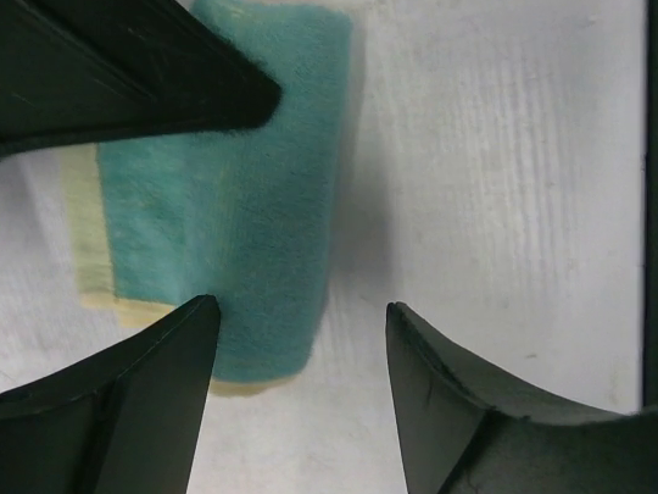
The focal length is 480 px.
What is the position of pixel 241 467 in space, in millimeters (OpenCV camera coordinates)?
(-43, 108, 230)

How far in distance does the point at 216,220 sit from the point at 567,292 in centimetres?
13.8

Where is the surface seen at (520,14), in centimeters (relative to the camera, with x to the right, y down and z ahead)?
(6.6, -8.1, 16.8)

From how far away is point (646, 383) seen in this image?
196 mm

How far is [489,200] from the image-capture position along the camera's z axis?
0.607ft

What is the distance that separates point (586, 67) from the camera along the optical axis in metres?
0.17

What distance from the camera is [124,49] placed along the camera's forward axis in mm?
124

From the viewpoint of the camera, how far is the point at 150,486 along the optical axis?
0.304 ft

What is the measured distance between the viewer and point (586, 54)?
0.553ft

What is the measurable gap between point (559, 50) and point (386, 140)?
67 millimetres

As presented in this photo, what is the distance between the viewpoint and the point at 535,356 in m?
0.20

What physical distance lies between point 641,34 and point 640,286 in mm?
91

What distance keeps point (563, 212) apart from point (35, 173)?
21.7cm

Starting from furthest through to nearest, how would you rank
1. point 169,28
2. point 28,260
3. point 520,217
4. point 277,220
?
1. point 28,260
2. point 520,217
3. point 277,220
4. point 169,28

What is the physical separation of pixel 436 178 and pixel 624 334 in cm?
9.8

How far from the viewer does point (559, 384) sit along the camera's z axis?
0.659ft

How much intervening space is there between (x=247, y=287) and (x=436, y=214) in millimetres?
79

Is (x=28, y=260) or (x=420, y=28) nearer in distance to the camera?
(x=420, y=28)

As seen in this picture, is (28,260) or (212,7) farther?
(28,260)

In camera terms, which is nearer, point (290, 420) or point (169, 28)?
point (169, 28)

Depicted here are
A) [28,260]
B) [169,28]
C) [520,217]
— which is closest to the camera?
[169,28]

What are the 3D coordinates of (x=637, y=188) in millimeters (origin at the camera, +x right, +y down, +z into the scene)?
(113, -21, 178)

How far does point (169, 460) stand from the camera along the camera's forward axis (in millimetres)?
104
